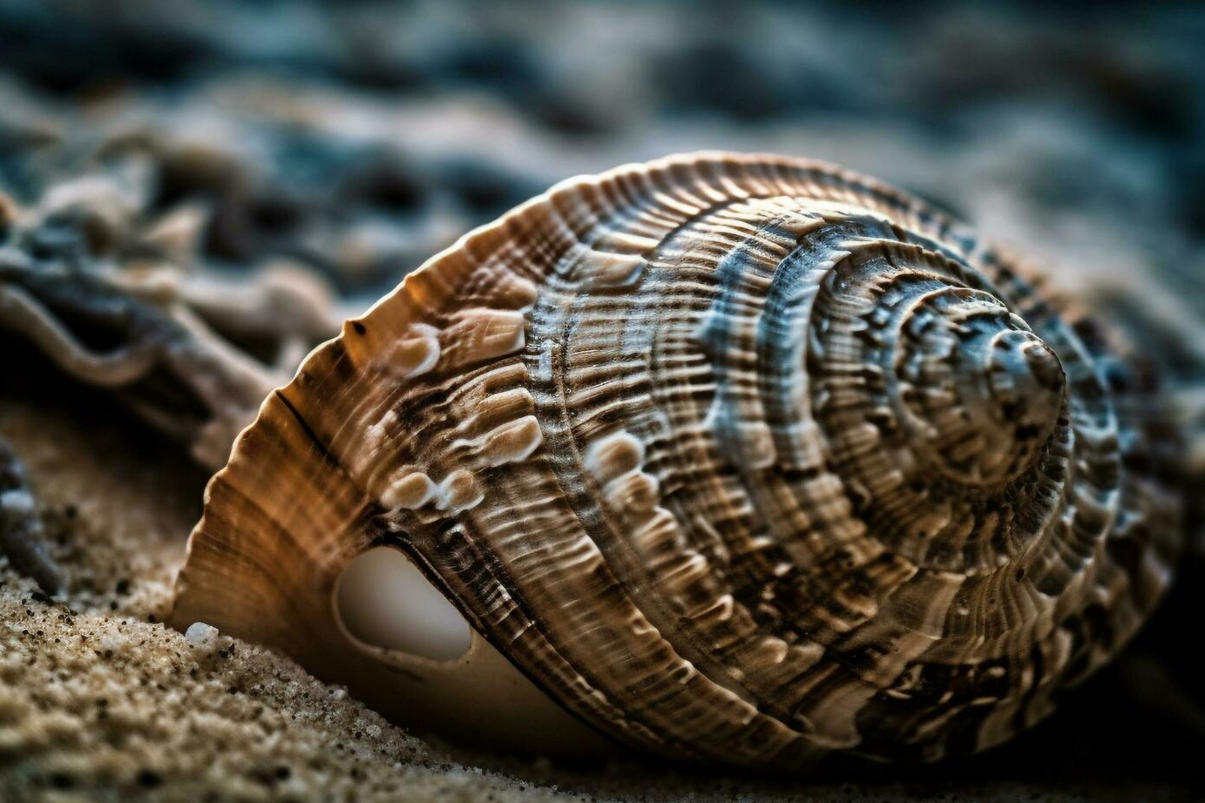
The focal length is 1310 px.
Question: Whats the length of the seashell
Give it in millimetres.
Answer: 50 millimetres.

